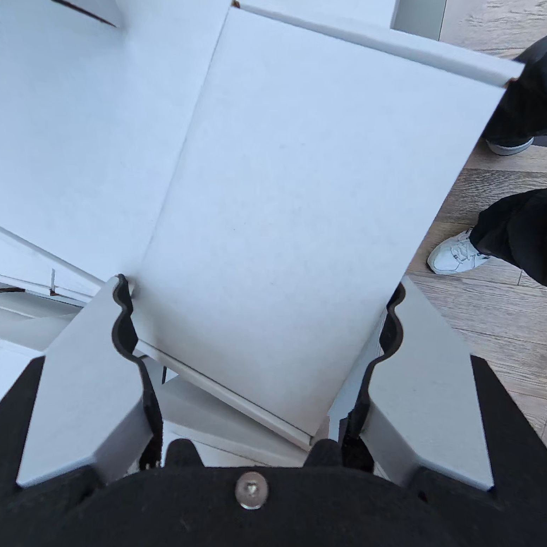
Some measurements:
Q: So which is further, the spot at (492, 287) or the spot at (314, 179)? Answer in JSON.
A: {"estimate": "spot at (492, 287)"}
Q: So which is further, the spot at (98, 294) or the spot at (142, 215)? Answer in JSON.
A: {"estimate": "spot at (142, 215)"}
Q: In this picture, how far from the camera is the spot at (351, 166), in inches? Answer in JSON.
A: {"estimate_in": 4.3}
